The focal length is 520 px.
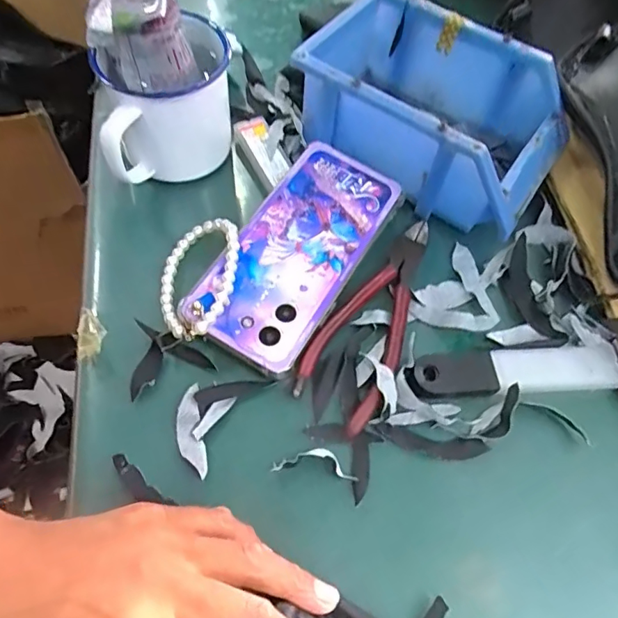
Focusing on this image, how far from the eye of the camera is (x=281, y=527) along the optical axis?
27.1cm

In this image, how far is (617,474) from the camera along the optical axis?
0.962 feet

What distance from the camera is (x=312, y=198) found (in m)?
0.35

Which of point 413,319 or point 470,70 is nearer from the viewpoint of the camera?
point 413,319

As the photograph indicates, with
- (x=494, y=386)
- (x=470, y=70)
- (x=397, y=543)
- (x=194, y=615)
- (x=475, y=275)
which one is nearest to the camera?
(x=194, y=615)

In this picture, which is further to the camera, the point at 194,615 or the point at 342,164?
the point at 342,164

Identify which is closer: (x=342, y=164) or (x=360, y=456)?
(x=360, y=456)

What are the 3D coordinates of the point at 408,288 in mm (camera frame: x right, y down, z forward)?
(65, -13, 342)

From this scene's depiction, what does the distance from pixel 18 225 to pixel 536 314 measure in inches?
26.48

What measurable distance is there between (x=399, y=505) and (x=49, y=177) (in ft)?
1.98

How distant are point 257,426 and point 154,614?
118mm

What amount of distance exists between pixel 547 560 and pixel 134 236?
320mm

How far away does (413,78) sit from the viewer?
0.42 m

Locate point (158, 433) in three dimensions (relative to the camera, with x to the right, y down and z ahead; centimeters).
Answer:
(-8.3, 6.8, 28.8)

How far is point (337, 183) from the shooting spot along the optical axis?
0.36 m

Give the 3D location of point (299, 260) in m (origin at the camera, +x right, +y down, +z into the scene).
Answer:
(-0.006, -0.031, 0.335)

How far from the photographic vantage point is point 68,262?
792mm

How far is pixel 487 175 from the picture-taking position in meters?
0.33

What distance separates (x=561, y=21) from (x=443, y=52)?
158 mm

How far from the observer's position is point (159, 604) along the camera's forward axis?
19.0 centimetres

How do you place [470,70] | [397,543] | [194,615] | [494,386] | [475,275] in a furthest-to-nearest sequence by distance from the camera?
[470,70], [475,275], [494,386], [397,543], [194,615]

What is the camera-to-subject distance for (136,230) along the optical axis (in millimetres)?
363

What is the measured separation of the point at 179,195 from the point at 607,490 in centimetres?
33.4
